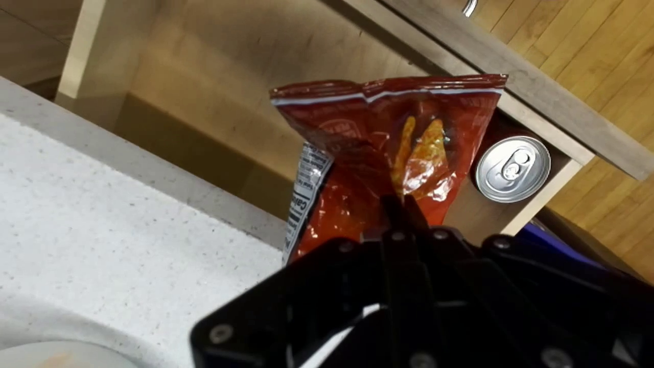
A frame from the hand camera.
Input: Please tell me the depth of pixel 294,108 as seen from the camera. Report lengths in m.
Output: The camera is separated from pixel 294,108 by 0.161 meters.
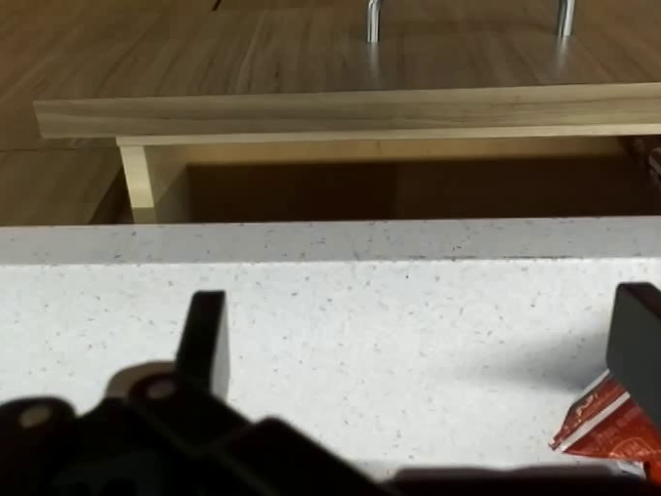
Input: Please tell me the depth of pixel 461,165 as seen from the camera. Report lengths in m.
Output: The camera is separated from pixel 461,165 by 0.467 meters.
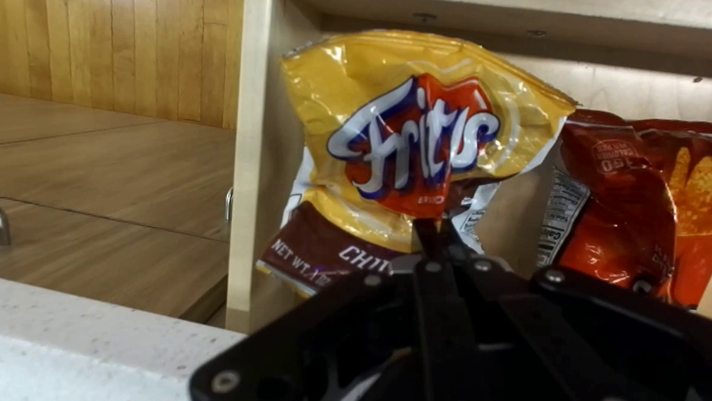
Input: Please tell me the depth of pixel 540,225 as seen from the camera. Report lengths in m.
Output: The camera is separated from pixel 540,225 by 0.277 meters.
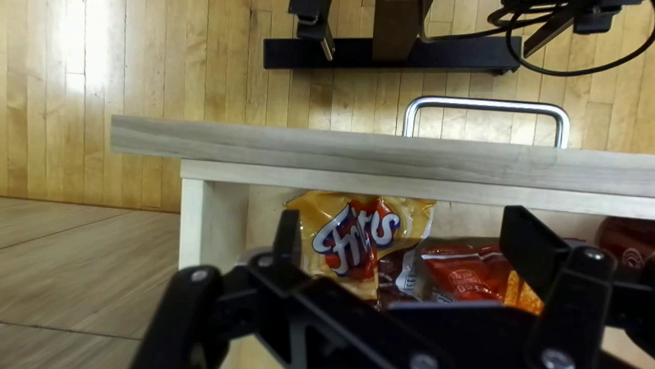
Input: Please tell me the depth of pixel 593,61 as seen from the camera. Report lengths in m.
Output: The camera is separated from pixel 593,61 by 0.913 meters.
